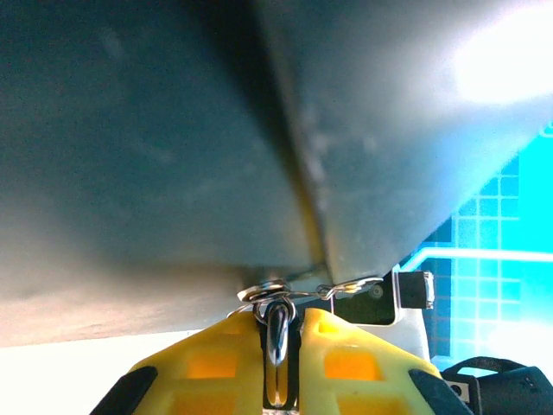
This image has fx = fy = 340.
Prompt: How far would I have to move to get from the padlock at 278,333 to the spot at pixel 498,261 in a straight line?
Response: approx. 65.0 cm

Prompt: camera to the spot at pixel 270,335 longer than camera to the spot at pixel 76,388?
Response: nope

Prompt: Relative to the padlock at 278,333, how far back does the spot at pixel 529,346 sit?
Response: approx. 49.7 cm

